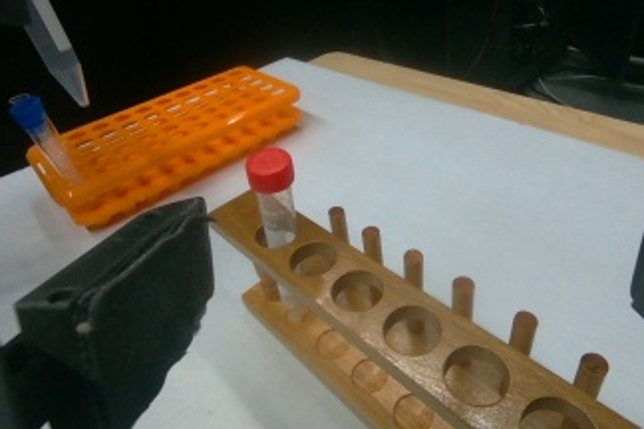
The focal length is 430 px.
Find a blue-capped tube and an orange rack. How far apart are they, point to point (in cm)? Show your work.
Blue-capped tube: at (38, 136), depth ≈ 31.9 cm
Orange rack: at (175, 132), depth ≈ 40.7 cm
Gap in the image plane ≈ 6.4 cm
Depth gap = 40.7 − 31.9 = 8.8 cm
Total distance = √(gap in the image plane² + depth gap²) = √(6.4² + 8.8²) = 10.9 cm
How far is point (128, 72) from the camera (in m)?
0.988
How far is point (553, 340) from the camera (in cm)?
25.1
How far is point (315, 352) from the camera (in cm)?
24.3
